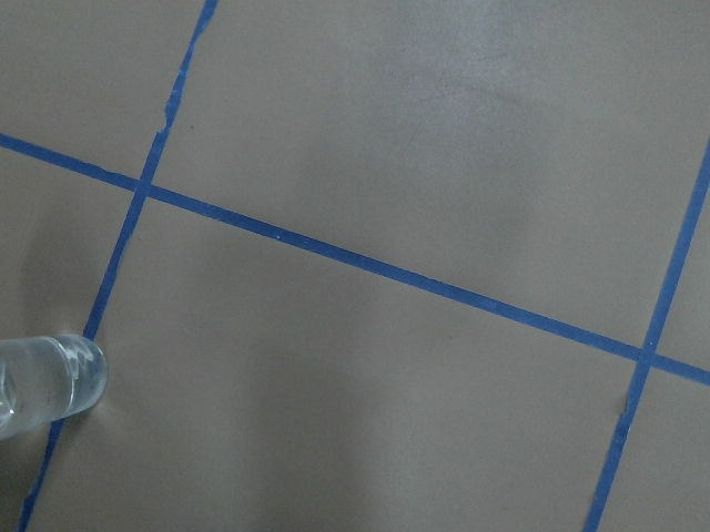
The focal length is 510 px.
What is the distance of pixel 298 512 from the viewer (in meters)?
0.383

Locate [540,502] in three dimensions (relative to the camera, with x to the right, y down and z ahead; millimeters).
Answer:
(136, 176, 377)

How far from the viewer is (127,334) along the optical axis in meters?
0.394

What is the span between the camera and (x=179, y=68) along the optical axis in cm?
40.3

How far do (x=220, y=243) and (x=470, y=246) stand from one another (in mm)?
191

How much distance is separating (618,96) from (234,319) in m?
0.337

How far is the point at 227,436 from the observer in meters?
0.388

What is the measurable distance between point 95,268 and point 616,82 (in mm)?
423

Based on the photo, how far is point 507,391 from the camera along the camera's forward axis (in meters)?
0.381

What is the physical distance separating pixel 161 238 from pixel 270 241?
0.278 feet

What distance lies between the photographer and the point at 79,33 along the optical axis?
407mm

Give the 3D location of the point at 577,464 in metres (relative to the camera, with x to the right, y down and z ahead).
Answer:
(0.163, 0.148, 0.377)

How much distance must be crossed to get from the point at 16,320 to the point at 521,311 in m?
0.389

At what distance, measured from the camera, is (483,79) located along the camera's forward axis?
39.3cm

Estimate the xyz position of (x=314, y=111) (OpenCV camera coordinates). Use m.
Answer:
(-0.032, -0.118, 0.397)

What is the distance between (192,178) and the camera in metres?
0.398

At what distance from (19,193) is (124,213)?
0.286 feet

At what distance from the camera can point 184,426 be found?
38.9 centimetres
